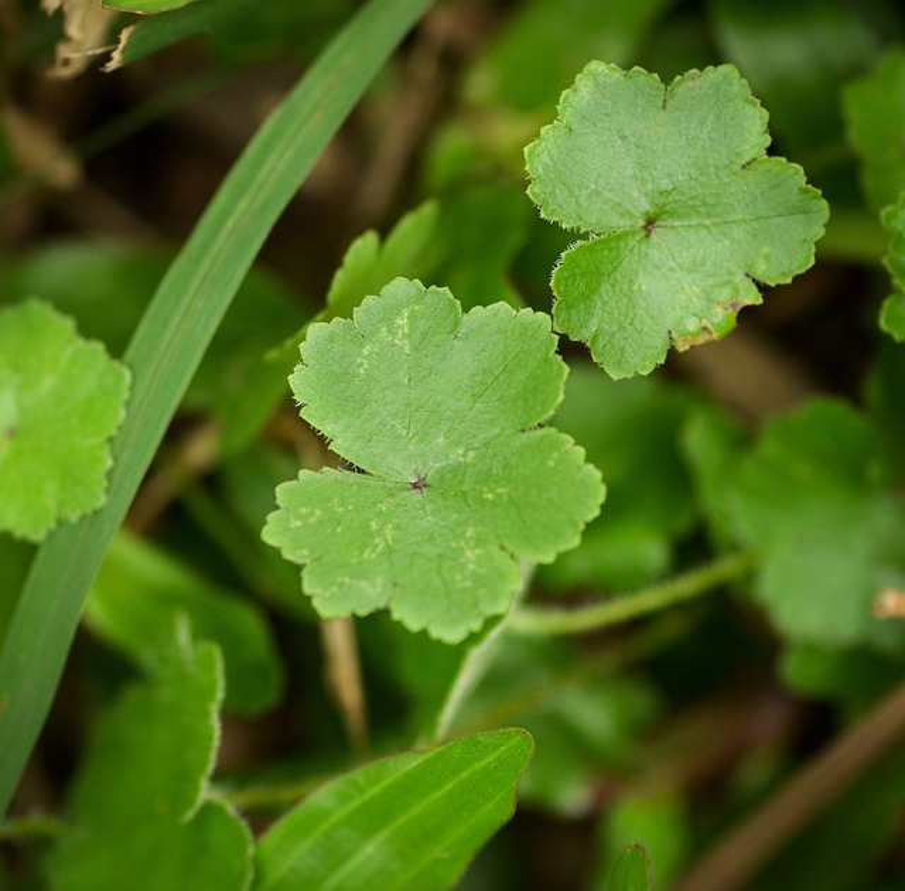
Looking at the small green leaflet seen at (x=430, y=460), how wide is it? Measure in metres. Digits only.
0.022
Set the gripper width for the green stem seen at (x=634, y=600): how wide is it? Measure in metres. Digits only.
0.002
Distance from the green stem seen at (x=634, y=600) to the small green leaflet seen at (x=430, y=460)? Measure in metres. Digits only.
0.039
